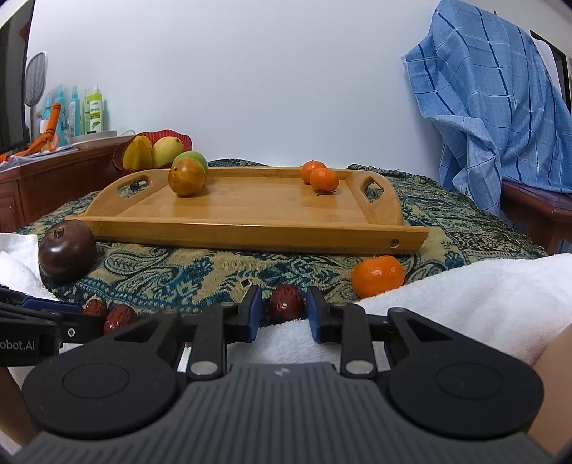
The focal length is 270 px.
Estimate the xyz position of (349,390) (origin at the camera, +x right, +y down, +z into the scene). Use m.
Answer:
(0.014, 0.035, 0.049)

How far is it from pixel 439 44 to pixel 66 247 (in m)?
0.964

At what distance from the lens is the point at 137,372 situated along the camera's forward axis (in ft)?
0.162

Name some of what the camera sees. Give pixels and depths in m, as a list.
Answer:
- wooden tray [250,211]: 0.300 m
- dark purple fruit [67,251]: 0.174 m
- brown-orange fruit [187,177]: 0.331 m

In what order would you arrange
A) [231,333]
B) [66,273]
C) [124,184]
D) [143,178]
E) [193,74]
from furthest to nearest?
[193,74], [143,178], [124,184], [66,273], [231,333]

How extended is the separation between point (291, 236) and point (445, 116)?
24.38 inches

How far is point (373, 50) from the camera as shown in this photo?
0.658 m

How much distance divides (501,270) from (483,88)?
680 mm

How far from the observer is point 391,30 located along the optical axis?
0.622 metres

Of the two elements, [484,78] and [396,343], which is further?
[484,78]

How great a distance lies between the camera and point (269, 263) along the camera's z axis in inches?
8.52

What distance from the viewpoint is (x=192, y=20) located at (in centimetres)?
65.8

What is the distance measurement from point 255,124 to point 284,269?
67.7 cm

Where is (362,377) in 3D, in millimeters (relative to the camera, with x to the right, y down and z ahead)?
(19, 36, 54)

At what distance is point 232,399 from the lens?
4.6 cm

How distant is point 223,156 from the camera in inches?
32.35

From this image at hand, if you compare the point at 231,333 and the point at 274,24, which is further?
the point at 274,24

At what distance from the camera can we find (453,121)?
54.4 cm
